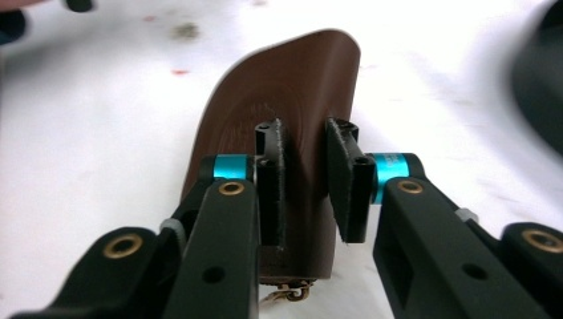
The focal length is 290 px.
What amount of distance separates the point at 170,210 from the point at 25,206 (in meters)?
0.098

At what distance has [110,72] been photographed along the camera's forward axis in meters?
0.244

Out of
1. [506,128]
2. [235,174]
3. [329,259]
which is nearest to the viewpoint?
[235,174]

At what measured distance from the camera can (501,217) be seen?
0.465 ft

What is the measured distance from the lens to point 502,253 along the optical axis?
0.061m

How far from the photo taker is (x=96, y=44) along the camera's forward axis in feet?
0.889

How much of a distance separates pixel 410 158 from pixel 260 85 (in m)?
0.085

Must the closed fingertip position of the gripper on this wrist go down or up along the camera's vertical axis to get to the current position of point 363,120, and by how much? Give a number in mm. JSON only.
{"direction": "up", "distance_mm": 31}

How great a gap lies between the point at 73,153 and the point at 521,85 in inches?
11.36

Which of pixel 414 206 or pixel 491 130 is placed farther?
pixel 491 130

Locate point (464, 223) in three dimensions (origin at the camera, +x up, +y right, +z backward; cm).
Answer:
(-1.4, 4.0, -6.3)

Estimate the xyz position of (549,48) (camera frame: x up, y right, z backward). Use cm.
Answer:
(7.5, 18.1, -19.4)

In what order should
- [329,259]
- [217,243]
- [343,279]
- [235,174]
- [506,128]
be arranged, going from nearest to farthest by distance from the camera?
[217,243] < [235,174] < [329,259] < [343,279] < [506,128]

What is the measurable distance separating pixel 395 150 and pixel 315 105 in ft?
0.241

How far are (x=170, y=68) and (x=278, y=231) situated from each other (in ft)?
0.657

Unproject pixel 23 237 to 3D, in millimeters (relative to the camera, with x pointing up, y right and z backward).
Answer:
(-46, -152, -169)

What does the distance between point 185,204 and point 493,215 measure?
0.148 meters

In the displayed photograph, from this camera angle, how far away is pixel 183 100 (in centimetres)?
21.5

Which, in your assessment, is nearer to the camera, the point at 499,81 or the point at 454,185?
the point at 454,185

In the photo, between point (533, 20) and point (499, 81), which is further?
point (533, 20)

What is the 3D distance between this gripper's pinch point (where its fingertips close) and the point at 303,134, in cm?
1.6

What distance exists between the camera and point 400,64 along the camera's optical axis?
0.208 meters

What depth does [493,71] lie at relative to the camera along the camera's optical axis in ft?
0.634

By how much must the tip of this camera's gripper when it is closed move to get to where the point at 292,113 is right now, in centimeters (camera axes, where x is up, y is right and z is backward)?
(2.6, -0.4, -1.0)

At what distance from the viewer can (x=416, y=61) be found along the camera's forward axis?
0.679ft

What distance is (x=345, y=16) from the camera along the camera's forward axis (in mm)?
247

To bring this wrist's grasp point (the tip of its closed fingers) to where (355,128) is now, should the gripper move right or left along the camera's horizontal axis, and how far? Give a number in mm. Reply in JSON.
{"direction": "right", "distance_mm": 18}
